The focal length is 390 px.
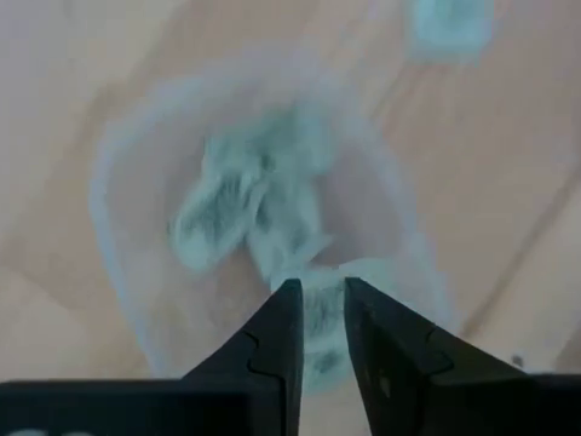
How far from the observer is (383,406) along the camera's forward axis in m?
0.077

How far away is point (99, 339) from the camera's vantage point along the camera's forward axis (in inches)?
6.68

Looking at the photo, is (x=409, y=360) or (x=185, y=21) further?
(x=185, y=21)

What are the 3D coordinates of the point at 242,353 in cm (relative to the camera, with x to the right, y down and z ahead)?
(-0.8, 2.2, 6.5)

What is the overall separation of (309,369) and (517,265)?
107 millimetres

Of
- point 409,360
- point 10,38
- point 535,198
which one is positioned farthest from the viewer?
point 535,198

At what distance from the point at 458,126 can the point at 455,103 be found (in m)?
0.010

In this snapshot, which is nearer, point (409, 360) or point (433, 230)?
point (409, 360)

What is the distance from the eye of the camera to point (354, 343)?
0.095 meters

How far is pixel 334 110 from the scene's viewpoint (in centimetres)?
17.2

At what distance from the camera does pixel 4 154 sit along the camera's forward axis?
162 mm

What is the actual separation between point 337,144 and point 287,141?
0.074 feet

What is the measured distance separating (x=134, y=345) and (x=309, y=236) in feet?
0.297

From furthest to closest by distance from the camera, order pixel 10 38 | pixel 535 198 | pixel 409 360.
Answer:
pixel 535 198 > pixel 10 38 > pixel 409 360

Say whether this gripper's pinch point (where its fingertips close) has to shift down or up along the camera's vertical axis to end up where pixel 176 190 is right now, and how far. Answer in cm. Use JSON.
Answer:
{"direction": "up", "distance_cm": 3.2}

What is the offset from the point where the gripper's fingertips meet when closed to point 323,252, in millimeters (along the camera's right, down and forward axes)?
(7, -5, 66)

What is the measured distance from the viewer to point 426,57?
0.173m

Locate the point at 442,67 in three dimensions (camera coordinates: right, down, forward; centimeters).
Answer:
(6.7, -6.7, 17.4)

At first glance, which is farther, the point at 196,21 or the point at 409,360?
the point at 196,21

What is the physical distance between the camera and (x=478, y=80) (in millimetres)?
176

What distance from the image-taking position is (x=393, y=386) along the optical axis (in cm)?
7.1

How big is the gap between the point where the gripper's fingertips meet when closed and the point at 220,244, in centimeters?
7.0

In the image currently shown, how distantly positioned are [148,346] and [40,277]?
5.5 cm

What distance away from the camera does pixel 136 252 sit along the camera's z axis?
16.9 cm

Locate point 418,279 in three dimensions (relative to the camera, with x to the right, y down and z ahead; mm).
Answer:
(58, 28, 179)

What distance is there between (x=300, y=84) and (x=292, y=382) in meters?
0.135

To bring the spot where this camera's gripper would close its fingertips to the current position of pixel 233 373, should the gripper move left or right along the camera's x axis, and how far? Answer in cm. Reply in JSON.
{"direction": "left", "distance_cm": 1.7}
